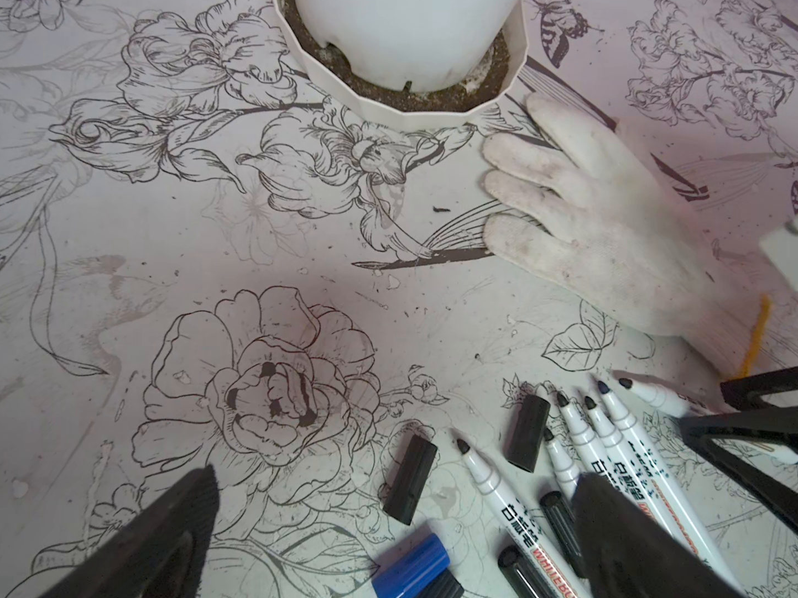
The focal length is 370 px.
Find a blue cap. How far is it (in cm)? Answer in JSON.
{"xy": [398, 584], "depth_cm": 15.8}
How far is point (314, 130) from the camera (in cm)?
21.5
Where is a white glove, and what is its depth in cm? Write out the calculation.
Position in the image: (622, 248)
Edge pixels: (483, 152), (758, 301)
Apparent size = √((758 − 483)² + (301 − 152)²) = 313 px
Actual size ≈ 20.8 cm
Depth = focal length × actual size ÷ apparent size = 370 × 20.8 ÷ 313 = 24.6 cm
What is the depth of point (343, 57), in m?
0.21
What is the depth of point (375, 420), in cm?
18.4
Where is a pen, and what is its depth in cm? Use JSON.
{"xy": [512, 515], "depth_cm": 17.6}
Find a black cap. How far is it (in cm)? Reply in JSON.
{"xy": [412, 473], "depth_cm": 17.1}
